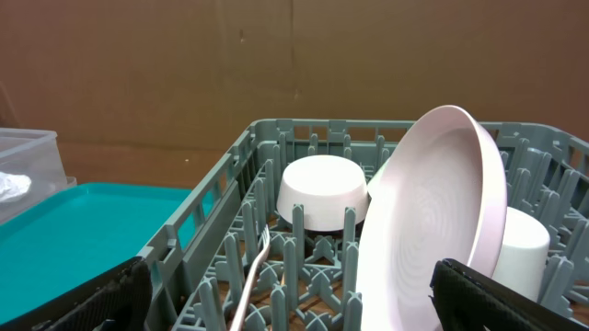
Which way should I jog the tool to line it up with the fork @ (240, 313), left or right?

left

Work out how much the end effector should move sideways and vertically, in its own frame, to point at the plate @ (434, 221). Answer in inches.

right by 4.5 in, then down by 2.7 in

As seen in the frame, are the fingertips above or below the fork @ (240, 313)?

above

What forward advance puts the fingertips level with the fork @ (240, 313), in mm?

102 mm

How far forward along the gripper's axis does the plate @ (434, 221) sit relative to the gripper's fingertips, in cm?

12.7 cm

